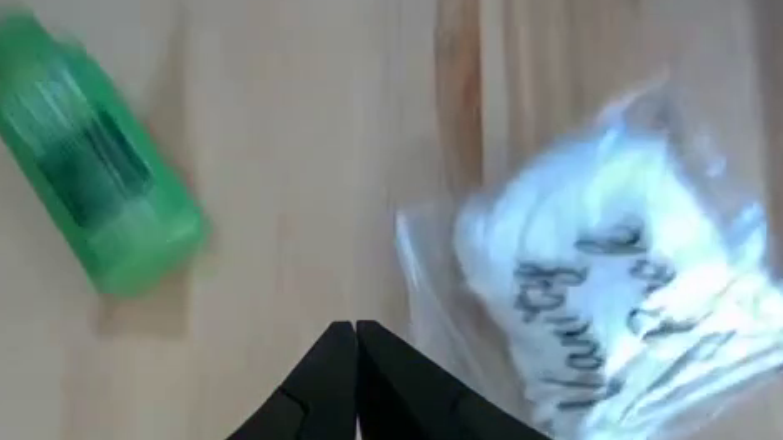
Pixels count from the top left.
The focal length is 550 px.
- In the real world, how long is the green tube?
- Around 0.10 m
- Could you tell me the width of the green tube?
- Around 0.04 m
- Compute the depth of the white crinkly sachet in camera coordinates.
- Around 0.14 m
